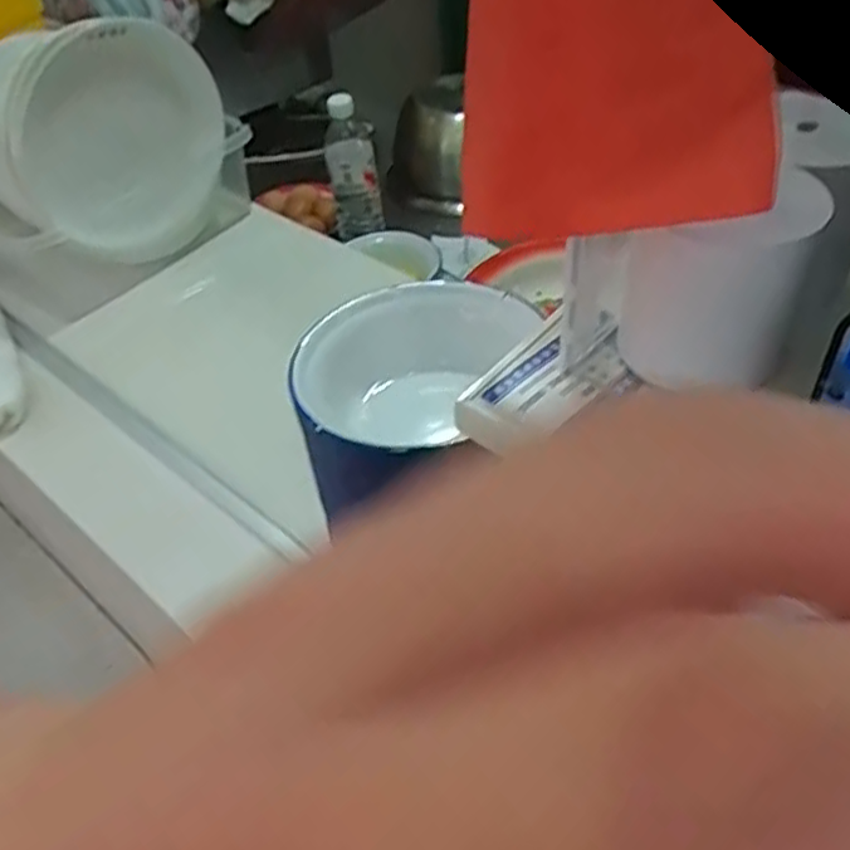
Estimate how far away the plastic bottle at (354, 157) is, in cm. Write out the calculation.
Opposite edges: (341, 92), (361, 236)
Actual size ≈ 20.0 cm
Size in the image = √((361 − 341)² + (236 − 92)²) = 145 px
Focal length ≈ 800 px
Distance from the camera = focal length × actual size / size in the image = 800 × 20.0 / 145 = 110.3 cm
